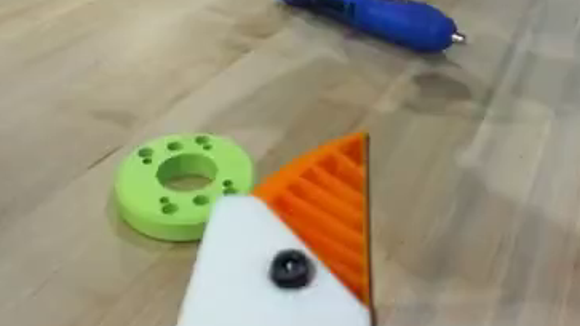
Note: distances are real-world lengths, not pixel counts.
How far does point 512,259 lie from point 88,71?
0.377 m

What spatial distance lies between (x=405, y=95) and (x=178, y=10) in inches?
10.28

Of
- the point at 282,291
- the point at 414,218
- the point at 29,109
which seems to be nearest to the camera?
the point at 282,291

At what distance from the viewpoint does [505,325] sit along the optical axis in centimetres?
33.5

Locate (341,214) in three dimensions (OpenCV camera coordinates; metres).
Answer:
(0.014, 0.014, 0.160)

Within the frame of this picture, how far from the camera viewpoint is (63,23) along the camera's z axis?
1.910 feet

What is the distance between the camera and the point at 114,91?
49.6 centimetres

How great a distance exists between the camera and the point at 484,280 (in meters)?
0.359

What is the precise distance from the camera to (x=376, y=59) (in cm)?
56.4

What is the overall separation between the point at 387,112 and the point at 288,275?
0.380 meters

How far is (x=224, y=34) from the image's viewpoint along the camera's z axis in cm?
58.6

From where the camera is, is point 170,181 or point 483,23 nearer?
point 170,181

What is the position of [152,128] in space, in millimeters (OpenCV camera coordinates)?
(-103, -27, 460)

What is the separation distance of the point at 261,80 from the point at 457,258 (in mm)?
243

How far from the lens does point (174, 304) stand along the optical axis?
33.9cm

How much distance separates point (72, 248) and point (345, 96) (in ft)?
0.826

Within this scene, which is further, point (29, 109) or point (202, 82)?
point (202, 82)

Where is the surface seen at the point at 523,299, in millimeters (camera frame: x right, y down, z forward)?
(144, 85, 349)

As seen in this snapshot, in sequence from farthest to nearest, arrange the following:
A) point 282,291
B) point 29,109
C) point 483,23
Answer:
point 483,23
point 29,109
point 282,291

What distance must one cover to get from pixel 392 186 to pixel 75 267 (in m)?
0.211

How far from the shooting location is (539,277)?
363mm

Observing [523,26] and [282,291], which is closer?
[282,291]

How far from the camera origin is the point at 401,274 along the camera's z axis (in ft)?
1.181
